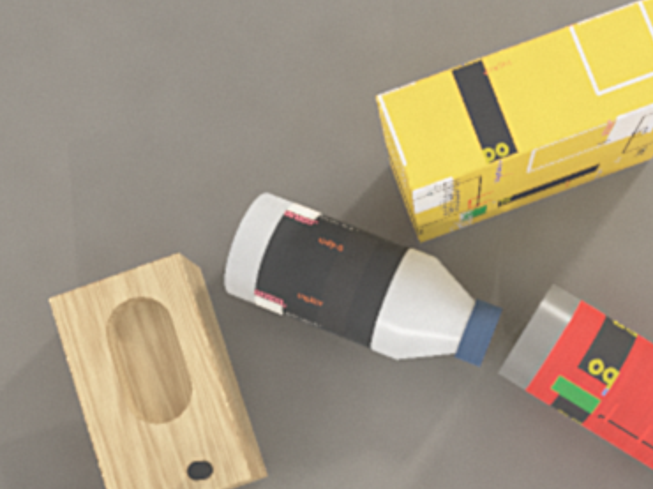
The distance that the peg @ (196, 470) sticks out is 1.2 cm.
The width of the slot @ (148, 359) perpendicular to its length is 3.2 cm.
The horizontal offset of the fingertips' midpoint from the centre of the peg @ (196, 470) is 10.7 cm.
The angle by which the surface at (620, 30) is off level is 0 degrees.
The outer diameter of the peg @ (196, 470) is 0.9 cm.
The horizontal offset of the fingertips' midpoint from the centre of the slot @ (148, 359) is 14.4 cm.
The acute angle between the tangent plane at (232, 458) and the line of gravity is 89 degrees.
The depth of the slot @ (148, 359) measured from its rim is 1.3 cm.
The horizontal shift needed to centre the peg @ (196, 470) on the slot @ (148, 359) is 5.7 cm.
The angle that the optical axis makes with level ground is 75 degrees.
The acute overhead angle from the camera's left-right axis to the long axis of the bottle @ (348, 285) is 23 degrees.
